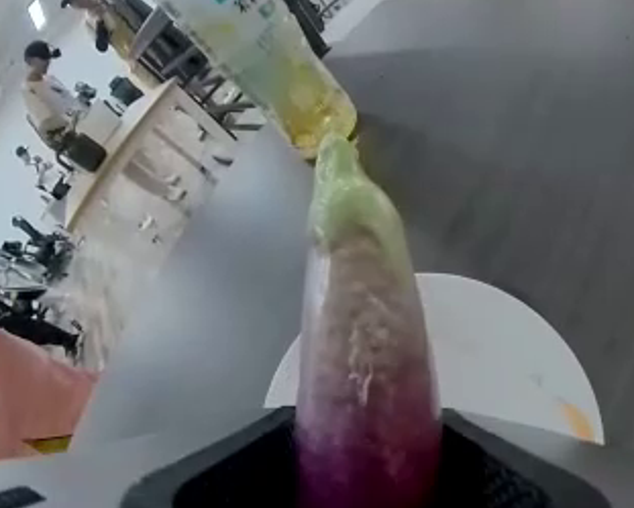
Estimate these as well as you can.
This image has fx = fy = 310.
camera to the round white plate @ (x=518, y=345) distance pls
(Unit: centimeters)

10.5 cm

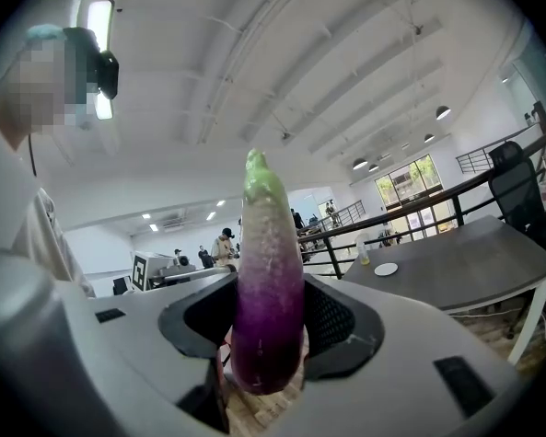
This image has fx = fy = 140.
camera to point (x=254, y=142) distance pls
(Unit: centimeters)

336.4 cm

